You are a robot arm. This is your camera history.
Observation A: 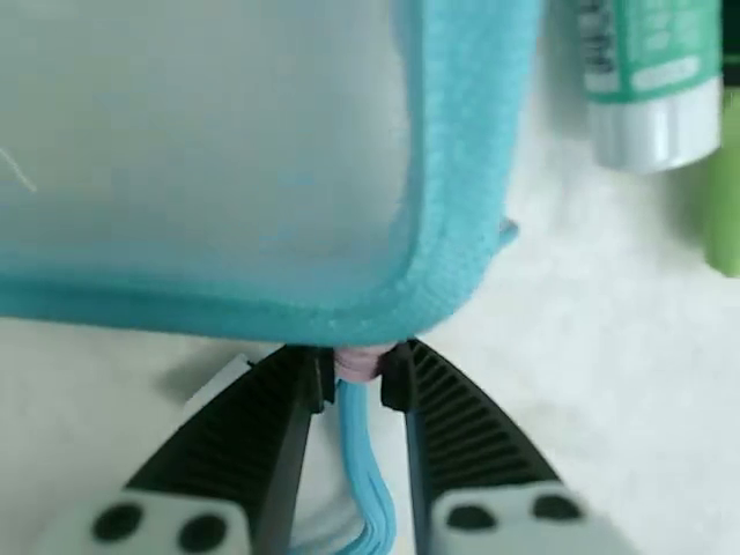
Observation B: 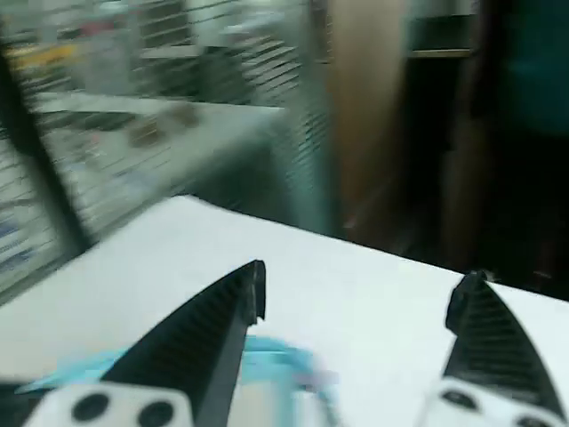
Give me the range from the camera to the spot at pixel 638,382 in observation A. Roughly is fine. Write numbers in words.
one hundred forty-three millimetres

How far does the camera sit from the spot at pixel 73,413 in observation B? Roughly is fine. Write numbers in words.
seventy millimetres

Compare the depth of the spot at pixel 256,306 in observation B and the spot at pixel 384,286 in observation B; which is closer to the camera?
the spot at pixel 256,306 in observation B

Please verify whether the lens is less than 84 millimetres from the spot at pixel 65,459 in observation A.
no

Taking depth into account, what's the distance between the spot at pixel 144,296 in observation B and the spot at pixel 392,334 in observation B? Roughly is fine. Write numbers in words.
three hundred thirty-four millimetres

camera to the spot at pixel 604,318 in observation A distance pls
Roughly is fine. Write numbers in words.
one hundred thirty-six millimetres

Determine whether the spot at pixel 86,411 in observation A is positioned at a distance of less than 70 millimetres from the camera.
no

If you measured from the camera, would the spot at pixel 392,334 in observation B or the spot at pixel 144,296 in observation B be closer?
the spot at pixel 392,334 in observation B

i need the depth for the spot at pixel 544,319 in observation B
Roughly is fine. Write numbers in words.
four hundred twenty-five millimetres

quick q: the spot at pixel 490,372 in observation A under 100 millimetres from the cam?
no

